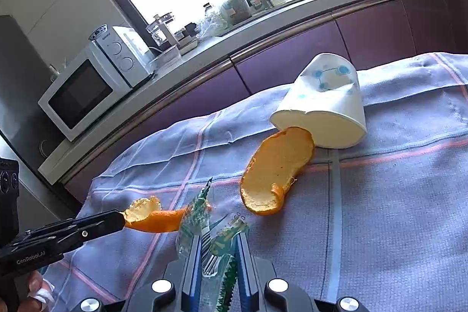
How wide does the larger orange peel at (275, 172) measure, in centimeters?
roughly 3.9 centimeters
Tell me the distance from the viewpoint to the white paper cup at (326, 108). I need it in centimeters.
roughly 15.5 centimeters
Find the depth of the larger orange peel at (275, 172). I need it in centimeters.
roughly 17.8 centimeters
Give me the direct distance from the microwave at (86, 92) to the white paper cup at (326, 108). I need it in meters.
roughly 0.868 meters
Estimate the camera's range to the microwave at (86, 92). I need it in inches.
roughly 29.0 inches
